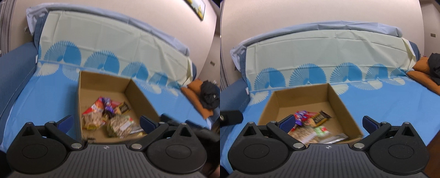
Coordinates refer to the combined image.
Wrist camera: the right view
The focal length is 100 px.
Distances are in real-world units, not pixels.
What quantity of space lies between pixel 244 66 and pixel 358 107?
2.817ft

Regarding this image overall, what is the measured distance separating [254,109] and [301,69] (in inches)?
17.04

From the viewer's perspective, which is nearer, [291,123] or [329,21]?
[291,123]

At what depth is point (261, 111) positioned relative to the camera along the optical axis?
50.5 centimetres

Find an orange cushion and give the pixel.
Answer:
[423,74]

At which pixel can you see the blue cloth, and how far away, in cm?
(385, 104), 51.4 cm

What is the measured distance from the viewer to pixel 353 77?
0.80 metres

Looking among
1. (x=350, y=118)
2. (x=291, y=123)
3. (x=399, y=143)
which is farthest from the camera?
(x=350, y=118)

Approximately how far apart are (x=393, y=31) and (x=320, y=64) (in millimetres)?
868

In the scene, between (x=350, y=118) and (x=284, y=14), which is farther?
(x=284, y=14)

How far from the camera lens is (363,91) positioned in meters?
0.66

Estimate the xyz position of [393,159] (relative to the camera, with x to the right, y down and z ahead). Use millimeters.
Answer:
(35, 37, 38)

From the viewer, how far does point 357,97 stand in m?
0.61

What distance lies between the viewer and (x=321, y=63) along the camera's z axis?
725mm

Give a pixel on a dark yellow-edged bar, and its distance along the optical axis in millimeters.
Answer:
(320, 118), 385 millimeters

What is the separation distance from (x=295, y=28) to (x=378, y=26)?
2.496 ft

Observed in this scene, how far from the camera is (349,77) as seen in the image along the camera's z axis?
79.3 cm

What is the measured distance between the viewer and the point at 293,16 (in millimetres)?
660

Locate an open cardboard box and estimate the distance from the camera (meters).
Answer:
(338,101), 0.371 meters

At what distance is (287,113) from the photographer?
1.508ft

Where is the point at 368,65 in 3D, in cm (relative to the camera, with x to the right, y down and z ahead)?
(32.8, -21.6, 79.5)

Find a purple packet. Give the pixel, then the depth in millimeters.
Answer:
(301, 116), 398 millimeters
